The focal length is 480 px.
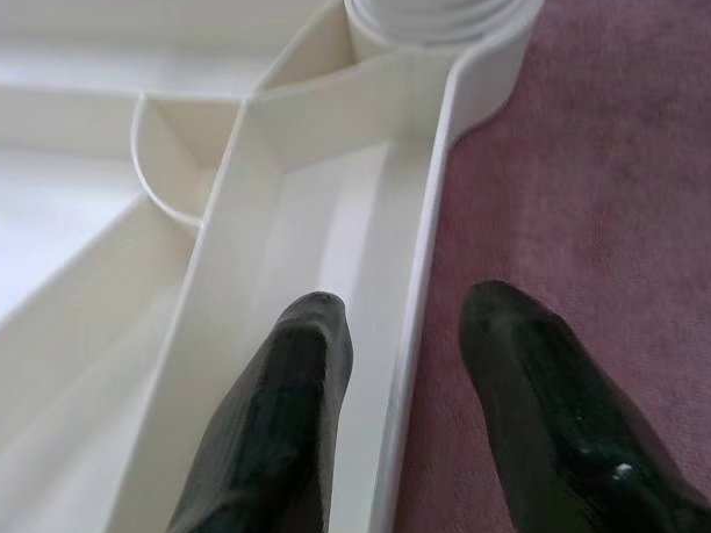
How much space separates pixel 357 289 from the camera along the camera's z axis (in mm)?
161

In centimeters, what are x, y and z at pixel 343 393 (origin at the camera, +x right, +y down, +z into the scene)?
(-0.2, 2.2, 8.3)

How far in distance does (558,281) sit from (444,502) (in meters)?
0.08

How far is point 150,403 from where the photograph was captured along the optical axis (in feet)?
0.40

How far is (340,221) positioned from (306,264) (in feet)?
0.07

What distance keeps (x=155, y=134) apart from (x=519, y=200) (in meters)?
0.14

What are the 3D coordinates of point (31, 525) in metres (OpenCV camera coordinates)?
(-0.103, 0.083, 0.154)

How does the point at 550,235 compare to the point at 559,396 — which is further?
the point at 550,235

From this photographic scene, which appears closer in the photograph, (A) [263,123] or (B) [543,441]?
(B) [543,441]

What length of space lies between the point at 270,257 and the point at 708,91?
0.17 metres

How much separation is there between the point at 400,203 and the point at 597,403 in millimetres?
118

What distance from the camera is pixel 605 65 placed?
0.18 meters

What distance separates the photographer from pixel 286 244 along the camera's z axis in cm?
17.6

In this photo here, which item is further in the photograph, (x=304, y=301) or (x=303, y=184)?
(x=303, y=184)

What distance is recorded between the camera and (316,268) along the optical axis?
0.553 ft

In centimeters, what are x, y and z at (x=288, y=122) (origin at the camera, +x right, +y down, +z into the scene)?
(-2.5, -5.3, 17.6)

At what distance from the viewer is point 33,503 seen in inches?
6.08

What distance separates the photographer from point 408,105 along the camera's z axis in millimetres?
165

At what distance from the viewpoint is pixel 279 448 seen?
0.06 meters

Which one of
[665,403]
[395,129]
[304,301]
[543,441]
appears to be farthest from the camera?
[395,129]

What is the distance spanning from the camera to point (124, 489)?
11.3 centimetres

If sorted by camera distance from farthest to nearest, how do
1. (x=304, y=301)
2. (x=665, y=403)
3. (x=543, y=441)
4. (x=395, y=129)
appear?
(x=395, y=129), (x=665, y=403), (x=304, y=301), (x=543, y=441)

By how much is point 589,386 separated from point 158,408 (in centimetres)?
10.3
